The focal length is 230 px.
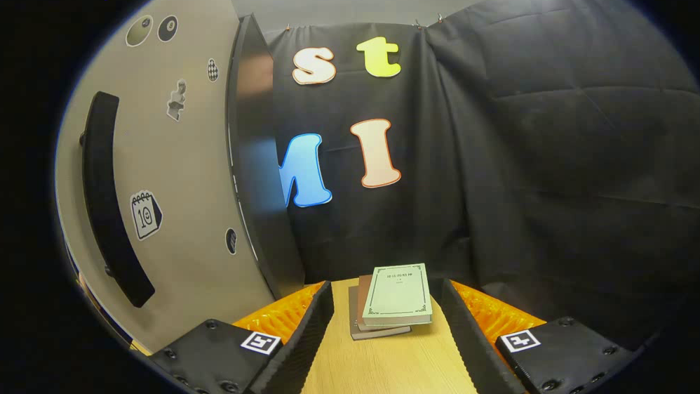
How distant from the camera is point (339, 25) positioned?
804 millimetres

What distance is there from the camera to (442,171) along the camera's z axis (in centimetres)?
81.1

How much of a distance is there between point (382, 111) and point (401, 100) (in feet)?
0.326

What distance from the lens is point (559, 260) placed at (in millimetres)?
434

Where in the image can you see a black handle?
(108,200)

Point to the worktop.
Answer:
(370,376)

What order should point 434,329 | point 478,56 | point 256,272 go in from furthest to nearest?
point 478,56 → point 434,329 → point 256,272

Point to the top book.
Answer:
(397,293)

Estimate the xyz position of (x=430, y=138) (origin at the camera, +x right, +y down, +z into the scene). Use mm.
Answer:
(311, -262, 812)

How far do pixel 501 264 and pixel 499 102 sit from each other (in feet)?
2.069

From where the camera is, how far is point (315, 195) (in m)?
0.829

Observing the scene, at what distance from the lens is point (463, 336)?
8.1 centimetres

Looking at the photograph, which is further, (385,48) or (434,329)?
(385,48)

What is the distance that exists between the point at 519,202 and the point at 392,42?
3.177ft

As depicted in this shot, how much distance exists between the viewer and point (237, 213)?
348mm

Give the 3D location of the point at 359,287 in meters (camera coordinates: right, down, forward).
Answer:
(0.020, 0.317, 0.642)

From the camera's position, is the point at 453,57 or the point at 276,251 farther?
the point at 453,57

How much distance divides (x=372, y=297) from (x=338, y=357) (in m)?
0.212

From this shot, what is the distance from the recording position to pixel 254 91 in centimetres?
44.1

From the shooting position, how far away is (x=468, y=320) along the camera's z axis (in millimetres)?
82
